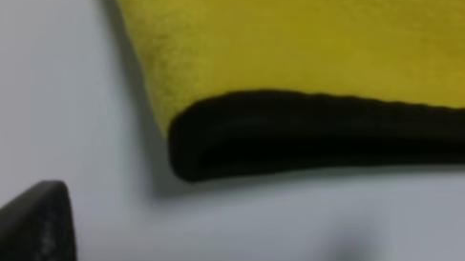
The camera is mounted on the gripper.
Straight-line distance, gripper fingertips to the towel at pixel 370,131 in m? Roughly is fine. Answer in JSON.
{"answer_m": 0.03}
